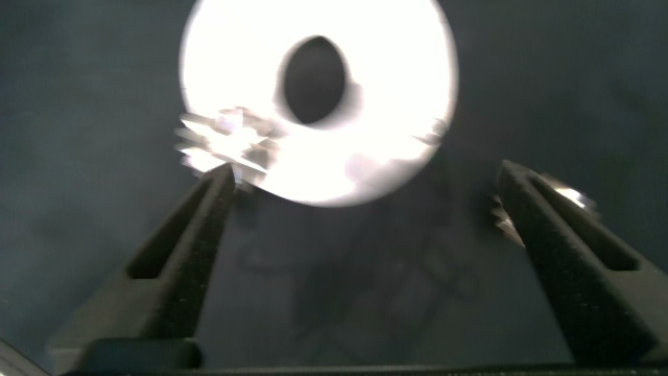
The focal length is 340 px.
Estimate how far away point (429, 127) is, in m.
0.187
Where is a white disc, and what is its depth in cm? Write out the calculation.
Location: (344, 160)
Edge pixels: (185, 103), (453, 103)
Apparent size = 453 - 185 = 268 px
True size ≈ 15.0 cm
Depth = focal length · true size / apparent size = 340 · 15.0 / 268 = 19.0 cm
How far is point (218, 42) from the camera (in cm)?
17.6
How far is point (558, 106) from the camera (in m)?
0.189
